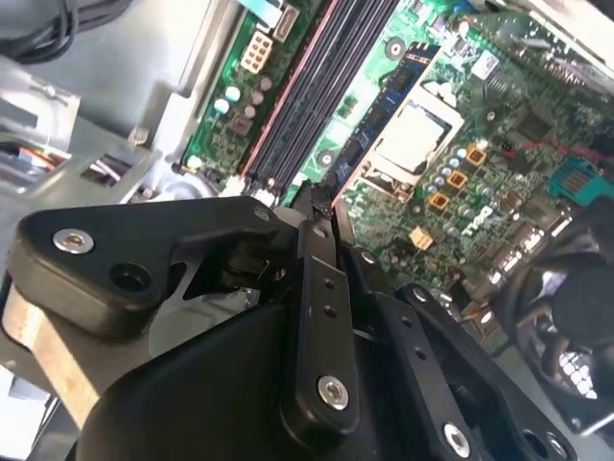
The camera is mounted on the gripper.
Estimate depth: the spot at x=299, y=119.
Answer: 8.9 in
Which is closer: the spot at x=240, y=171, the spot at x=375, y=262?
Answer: the spot at x=375, y=262
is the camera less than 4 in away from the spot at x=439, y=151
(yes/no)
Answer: no
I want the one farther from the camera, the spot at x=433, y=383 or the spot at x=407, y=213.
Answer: the spot at x=407, y=213
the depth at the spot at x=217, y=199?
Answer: 4.3 in
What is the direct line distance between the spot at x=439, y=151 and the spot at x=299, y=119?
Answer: 3.6 in
